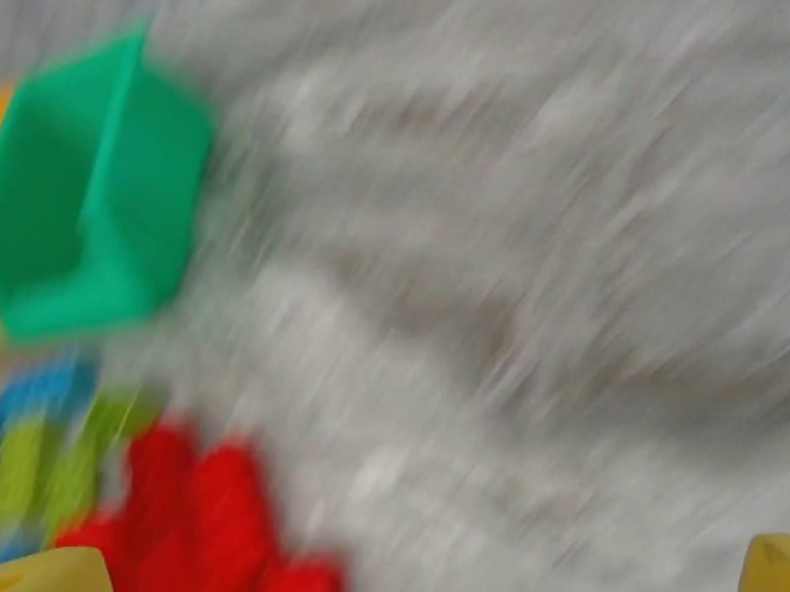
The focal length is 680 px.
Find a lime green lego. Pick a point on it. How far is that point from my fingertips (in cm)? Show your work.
Where the fingertips would meet: pixel (425, 573), depth ~ 9.3 cm
Lime green lego: pixel (30, 441), depth ~ 39.6 cm
Ahead = object depth - fingertip depth = 39.6 - 9.3 = 30.3 cm
Right of the fingertips ~ -22.9 cm
Down from the fingertips ~ 3.8 cm
Total distance = sqrt(ahead**2 + right**2 + down**2) = sqrt(30.3**2 + (-22.9)**2 + 3.8**2) = 38.2 cm
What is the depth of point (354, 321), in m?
0.35
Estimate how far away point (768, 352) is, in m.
0.25
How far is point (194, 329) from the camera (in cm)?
40.0
